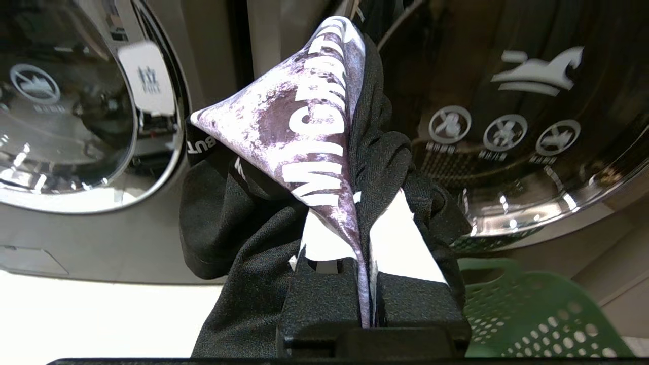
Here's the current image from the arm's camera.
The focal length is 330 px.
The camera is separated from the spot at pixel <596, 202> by 0.51 meters.
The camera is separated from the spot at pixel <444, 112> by 0.42 meters.
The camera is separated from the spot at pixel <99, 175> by 0.55 meters.
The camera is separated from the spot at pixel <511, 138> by 0.45 meters.
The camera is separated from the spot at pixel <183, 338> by 0.76 meters.
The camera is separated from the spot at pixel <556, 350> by 0.59 meters.
